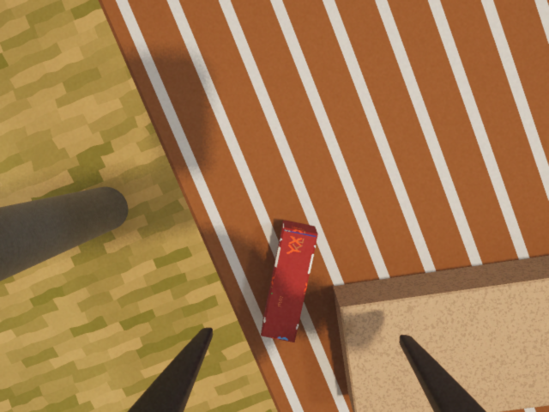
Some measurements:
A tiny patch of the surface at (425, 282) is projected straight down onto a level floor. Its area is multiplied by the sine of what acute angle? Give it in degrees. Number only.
0

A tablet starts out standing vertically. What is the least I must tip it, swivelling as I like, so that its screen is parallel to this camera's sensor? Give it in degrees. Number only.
82

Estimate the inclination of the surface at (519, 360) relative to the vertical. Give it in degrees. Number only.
90

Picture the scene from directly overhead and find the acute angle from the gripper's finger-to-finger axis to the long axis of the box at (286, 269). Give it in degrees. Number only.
80

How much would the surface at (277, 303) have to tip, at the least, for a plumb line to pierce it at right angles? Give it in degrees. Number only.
0

